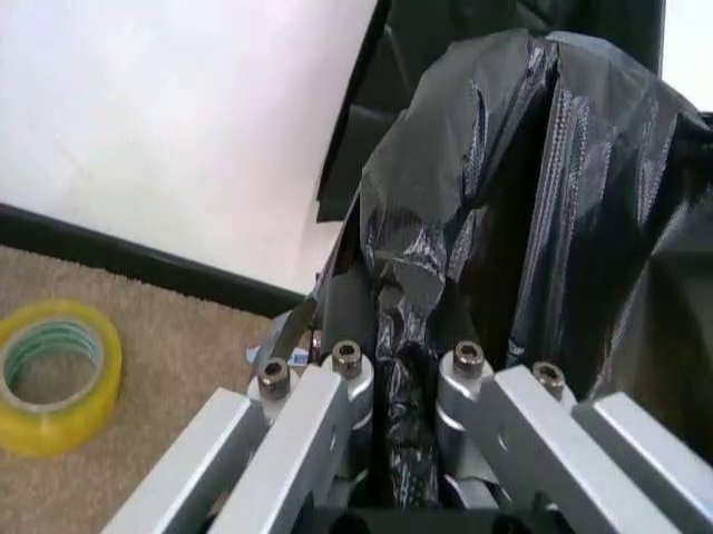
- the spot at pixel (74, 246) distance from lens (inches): 18.1
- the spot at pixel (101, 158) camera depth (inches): 15.9
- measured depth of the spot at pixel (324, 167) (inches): 16.4
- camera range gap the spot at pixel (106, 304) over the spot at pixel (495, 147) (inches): 13.5
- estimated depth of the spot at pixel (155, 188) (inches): 17.0
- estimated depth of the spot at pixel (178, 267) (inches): 19.7
